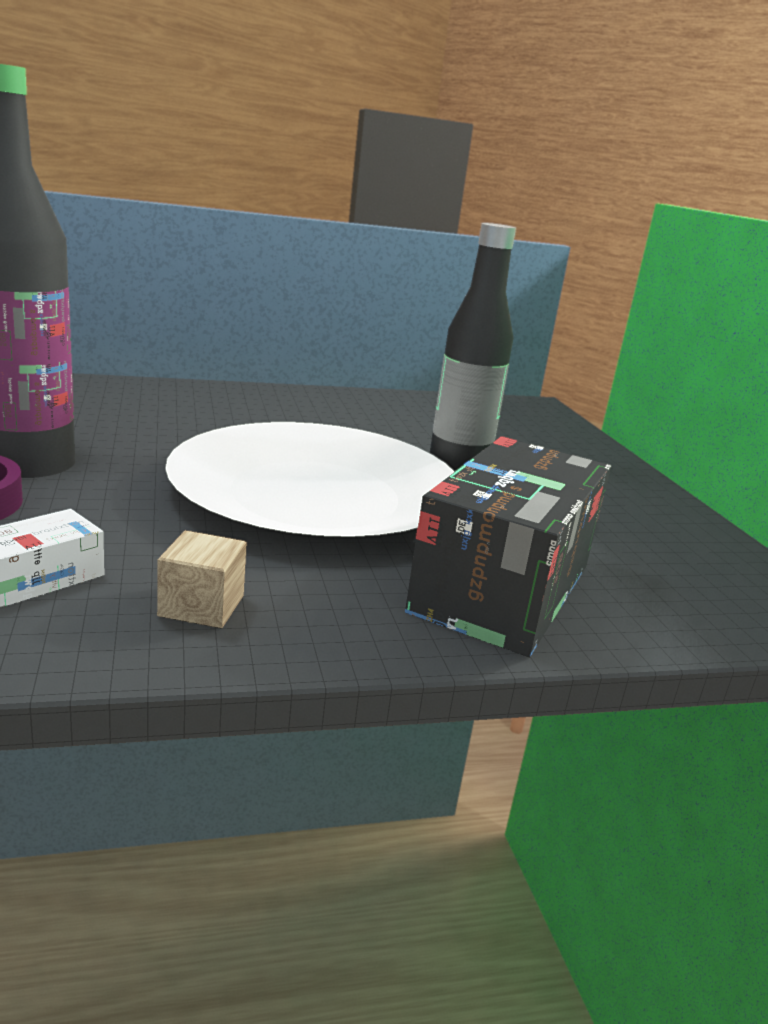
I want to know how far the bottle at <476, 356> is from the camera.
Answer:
713 millimetres
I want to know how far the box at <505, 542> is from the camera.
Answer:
487 millimetres
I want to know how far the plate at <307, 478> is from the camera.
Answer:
721 millimetres
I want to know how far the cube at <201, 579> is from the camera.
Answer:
482 millimetres
